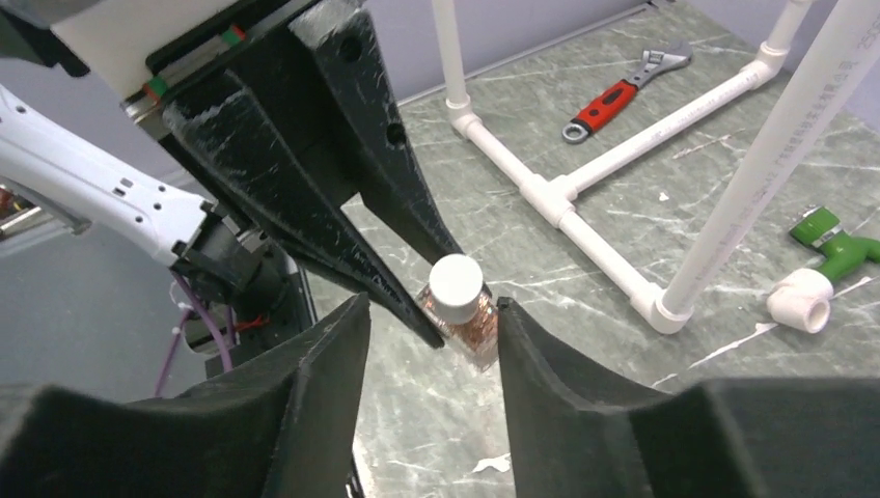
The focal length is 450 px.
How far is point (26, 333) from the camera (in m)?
0.575
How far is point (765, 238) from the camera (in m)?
0.488
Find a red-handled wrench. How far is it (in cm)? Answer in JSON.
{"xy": [661, 61], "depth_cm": 64.5}
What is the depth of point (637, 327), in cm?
45.9
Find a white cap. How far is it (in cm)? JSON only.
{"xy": [457, 274], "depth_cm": 13.2}
